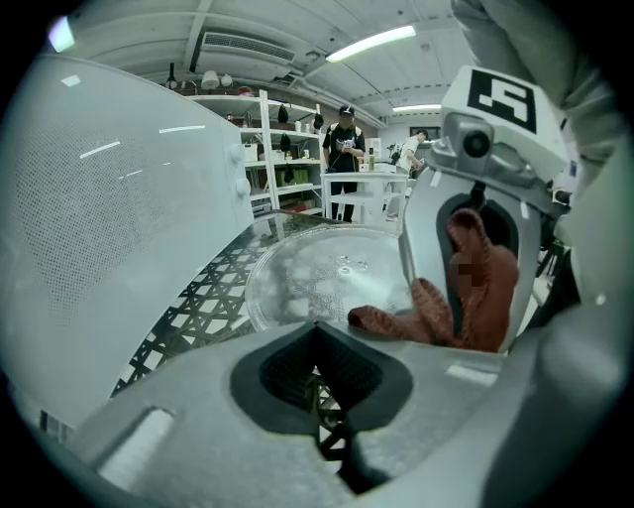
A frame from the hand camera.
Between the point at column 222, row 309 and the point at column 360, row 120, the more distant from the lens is the point at column 360, row 120.
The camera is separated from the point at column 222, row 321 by 14.2 cm.
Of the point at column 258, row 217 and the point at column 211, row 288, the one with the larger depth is the point at column 258, row 217.
